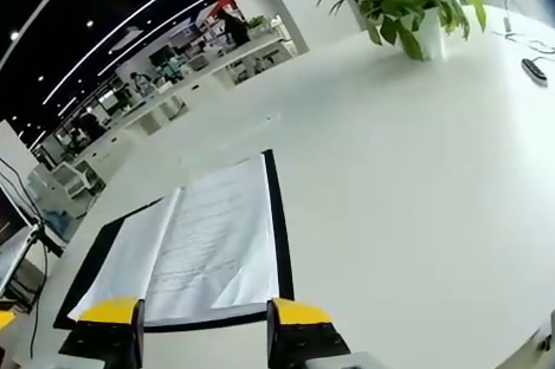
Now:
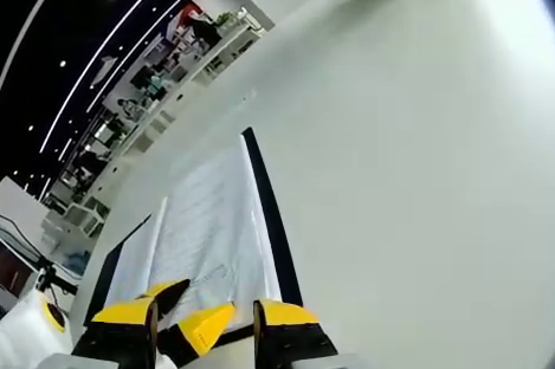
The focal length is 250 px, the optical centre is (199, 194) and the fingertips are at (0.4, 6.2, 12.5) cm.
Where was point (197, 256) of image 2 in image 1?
[208, 249]
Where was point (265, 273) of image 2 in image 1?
[269, 276]
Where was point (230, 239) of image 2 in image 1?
[241, 242]
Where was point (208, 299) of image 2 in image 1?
[216, 287]
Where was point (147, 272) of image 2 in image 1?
[154, 253]
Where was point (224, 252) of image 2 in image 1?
[235, 251]
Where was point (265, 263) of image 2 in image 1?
[270, 267]
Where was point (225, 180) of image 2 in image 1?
[242, 191]
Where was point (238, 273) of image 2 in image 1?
[245, 271]
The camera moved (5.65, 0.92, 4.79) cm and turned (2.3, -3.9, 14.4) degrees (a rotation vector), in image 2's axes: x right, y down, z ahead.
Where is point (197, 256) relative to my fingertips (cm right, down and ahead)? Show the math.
In image 1: (208, 249)
Lens distortion: small
Corrected for the turn = (208, 249) rotated by (-2.3, 3.9, -14.4) degrees = (240, 254)
Parallax in x = 240 − 197 = 43 px
Pixels from centre = 240 − 199 = 41 px
Depth = (focal length × move right − pixels from centre × move ahead) ÷ parallax = (250 × 5.65 − 41 × 4.79) ÷ 43 = (1412.5 − 196.39) ÷ 43 = 1216.11 ÷ 43 = 28.3 cm
Right of the camera = (x − centre x) × depth ÷ focal length = (197 − 199) × 28.3 ÷ 250 = -0.2 cm
Down from the camera = (y − centre y) × depth ÷ focal length = (256 − 194) × 28.3 ÷ 250 = 7.0 cm
From the fingertips = (right, down, depth) − fingertips = (-0.2, 7.0, 28.3) − (0.4, 6.2, 12.5) = (-0.6, 0.8, 15.8) cm
Would the fingertips close on that exact spot? no
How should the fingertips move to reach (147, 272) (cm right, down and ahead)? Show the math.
In image 1: (154, 253)
Lens distortion: small
Corrected for the turn = (154, 253) rotated by (-2.3, 3.9, -14.4) degrees = (188, 270)
Parallax in x = 188 − 147 = 41 px
Pixels from centre = 188 − 199 = -11 px
Depth = (focal length × move right − pixels from centre × move ahead) ÷ parallax = (250 × 5.65 − (-11) × 4.79) ÷ 41 = (1412.5 − (-52.69)) ÷ 41 = 1465.19 ÷ 41 = 35.7 cm
Right of the camera ≈ -7.7 cm
Down from the camera ≈ 11.7 cm
From the fingertips = (right, down, depth) − fingertips = (-7.7, 11.7, 35.7) − (0.4, 6.2, 12.5) = (-8.1, 5.5, 23.2) cm
Would the fingertips close on that exact spot? no
